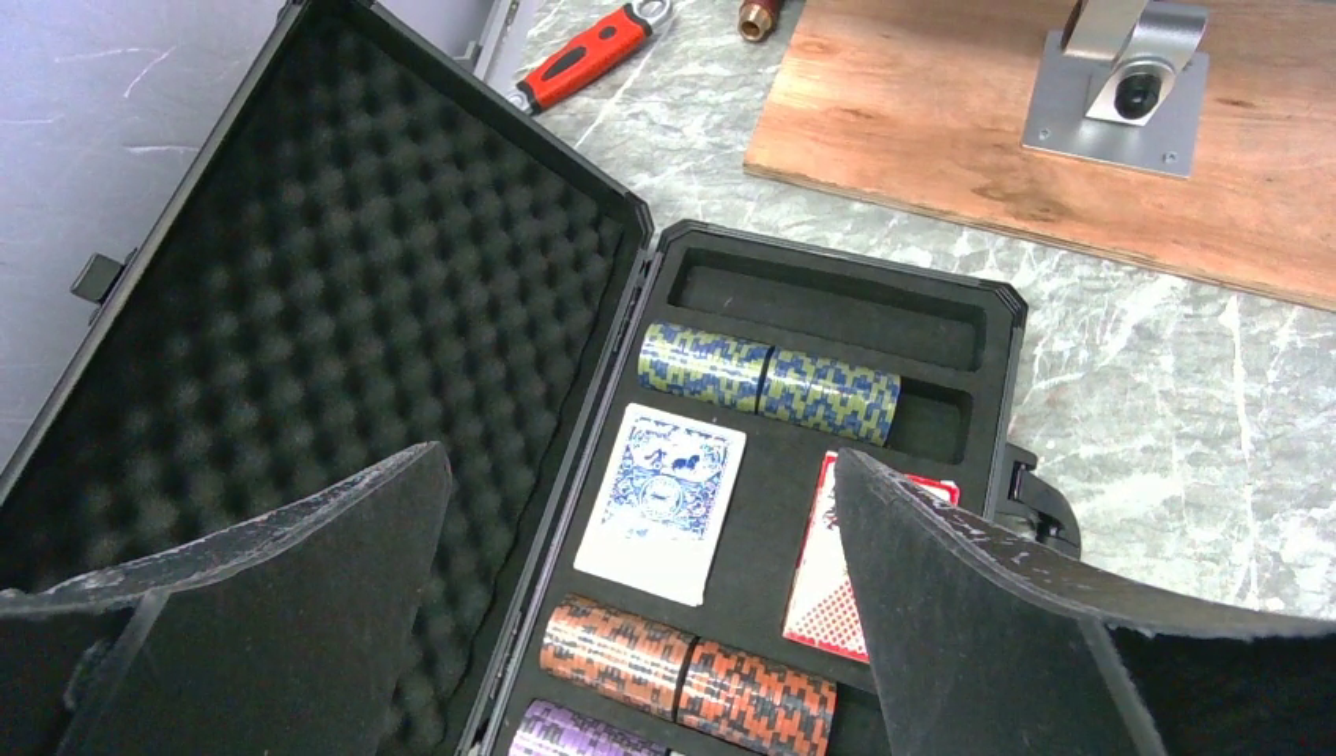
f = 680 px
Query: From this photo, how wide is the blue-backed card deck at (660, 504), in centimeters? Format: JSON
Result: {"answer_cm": 6.6}
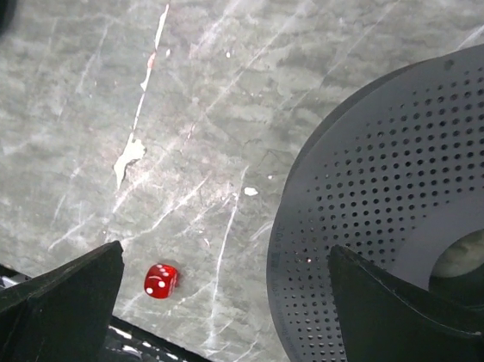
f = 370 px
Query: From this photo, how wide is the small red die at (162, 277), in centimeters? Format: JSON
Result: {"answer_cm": 2.0}
